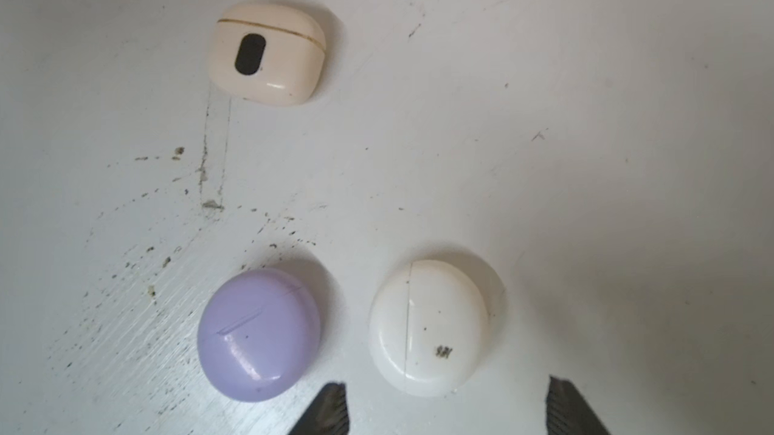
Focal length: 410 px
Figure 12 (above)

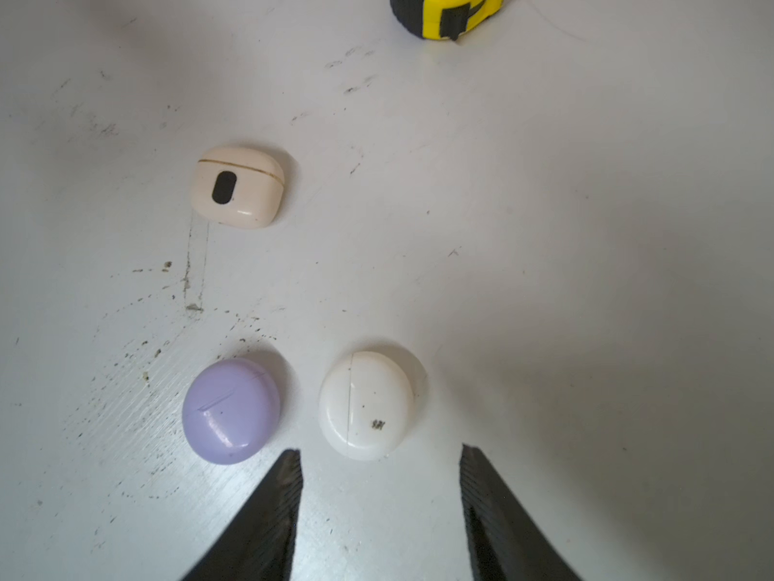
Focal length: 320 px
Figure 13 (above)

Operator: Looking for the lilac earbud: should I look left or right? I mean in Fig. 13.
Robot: left
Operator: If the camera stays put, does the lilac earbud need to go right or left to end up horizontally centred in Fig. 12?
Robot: right
